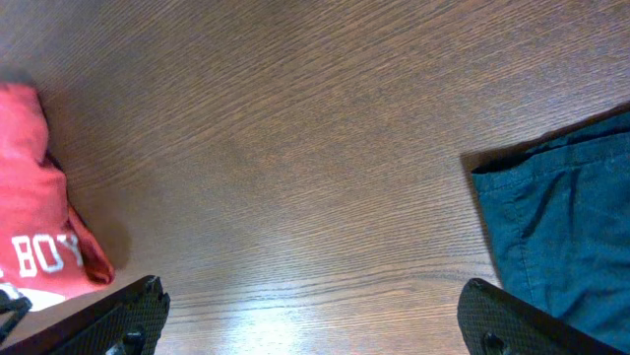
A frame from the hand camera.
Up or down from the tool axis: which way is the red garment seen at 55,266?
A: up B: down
B
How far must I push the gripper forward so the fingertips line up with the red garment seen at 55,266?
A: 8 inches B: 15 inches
A
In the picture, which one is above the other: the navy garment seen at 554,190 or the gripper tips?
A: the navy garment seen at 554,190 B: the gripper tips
A
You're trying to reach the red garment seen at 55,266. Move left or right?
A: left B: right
A
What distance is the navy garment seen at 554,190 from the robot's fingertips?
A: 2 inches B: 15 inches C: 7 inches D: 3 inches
C
